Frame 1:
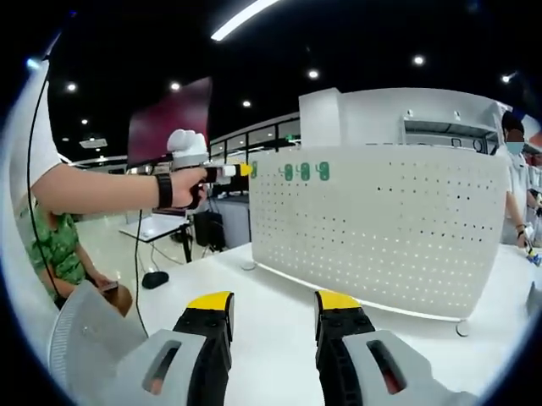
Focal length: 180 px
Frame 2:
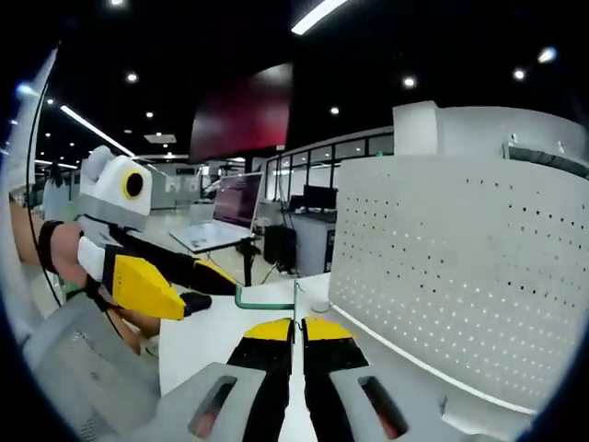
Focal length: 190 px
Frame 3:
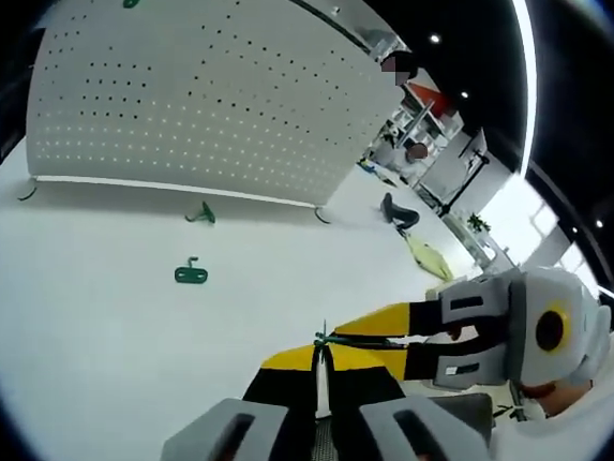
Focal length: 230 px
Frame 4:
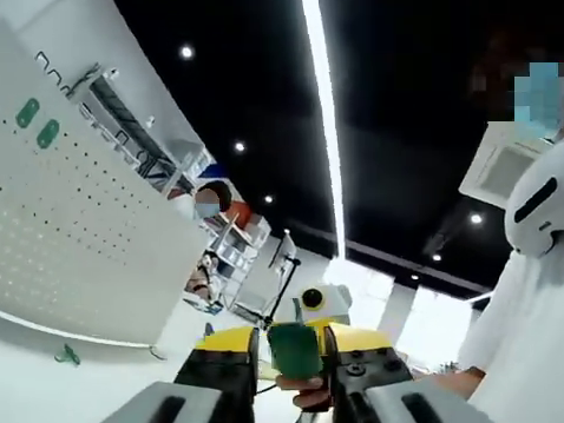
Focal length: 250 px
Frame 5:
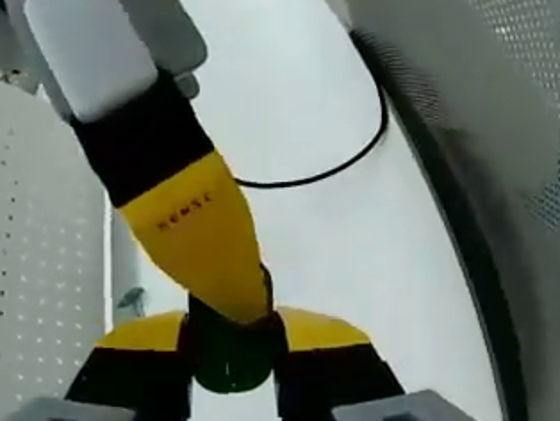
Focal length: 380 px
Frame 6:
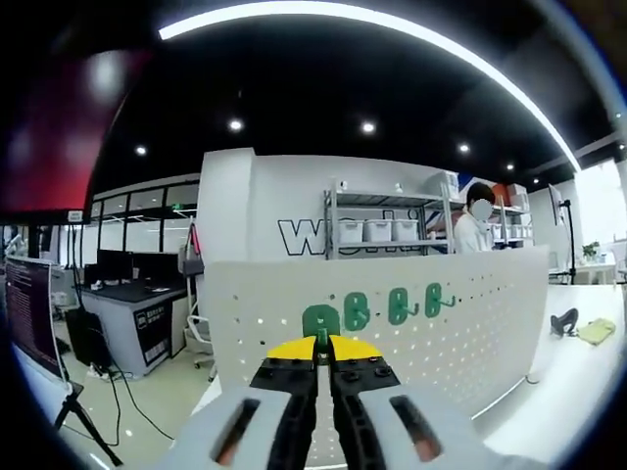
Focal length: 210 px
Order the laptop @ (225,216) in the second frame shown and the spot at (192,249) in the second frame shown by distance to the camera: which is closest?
The spot at (192,249) in the second frame shown.
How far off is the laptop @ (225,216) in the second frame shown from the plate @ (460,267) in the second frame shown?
33.5 in.
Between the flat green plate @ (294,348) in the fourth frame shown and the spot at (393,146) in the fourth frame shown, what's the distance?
114.4 in.
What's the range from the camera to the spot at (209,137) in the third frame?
13.1 in.
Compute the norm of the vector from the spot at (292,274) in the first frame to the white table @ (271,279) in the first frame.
2.6 in.
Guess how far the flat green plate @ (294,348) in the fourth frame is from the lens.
4.1 in.
